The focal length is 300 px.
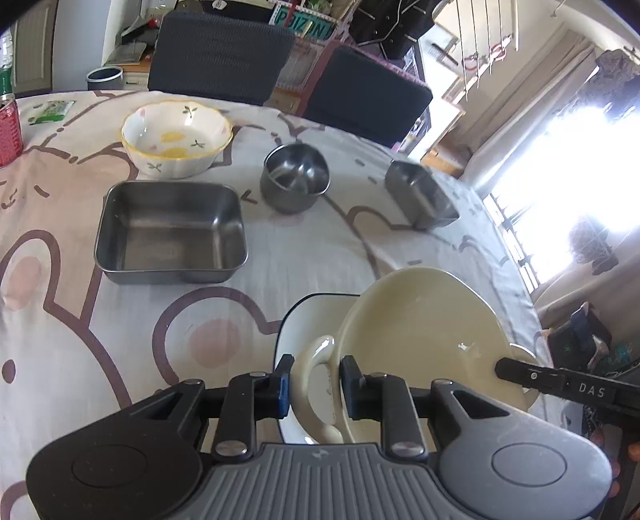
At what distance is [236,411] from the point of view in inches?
2.97

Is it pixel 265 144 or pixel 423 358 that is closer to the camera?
pixel 423 358

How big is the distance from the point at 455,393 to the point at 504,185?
121.88 inches

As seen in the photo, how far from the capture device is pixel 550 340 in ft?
4.753

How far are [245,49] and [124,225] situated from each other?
2.262ft

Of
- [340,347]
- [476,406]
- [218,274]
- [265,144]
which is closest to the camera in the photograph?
[476,406]

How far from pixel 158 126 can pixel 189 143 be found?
62 mm

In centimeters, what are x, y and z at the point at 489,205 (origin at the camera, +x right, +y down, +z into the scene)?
(163.5, -82.8, 245.3)

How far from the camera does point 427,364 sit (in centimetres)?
19.5

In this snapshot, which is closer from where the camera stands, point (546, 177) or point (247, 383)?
point (247, 383)

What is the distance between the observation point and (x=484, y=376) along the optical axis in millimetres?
200

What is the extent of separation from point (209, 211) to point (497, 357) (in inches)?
11.84

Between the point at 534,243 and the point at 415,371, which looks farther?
the point at 534,243

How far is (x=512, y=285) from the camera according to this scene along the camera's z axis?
53.7cm

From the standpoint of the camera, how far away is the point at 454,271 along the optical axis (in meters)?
0.455

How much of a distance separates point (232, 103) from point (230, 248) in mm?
338

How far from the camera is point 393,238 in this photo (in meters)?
0.422

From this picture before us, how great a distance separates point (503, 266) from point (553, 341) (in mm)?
1425

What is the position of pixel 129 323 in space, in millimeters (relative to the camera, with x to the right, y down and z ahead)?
(-161, 27, 218)

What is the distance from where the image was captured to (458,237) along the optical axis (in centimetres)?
51.8

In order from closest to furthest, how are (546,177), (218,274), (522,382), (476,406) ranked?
(476,406) < (522,382) < (218,274) < (546,177)

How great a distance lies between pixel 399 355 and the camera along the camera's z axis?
0.192 meters

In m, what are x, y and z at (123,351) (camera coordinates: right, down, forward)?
(-0.160, 0.049, 0.204)
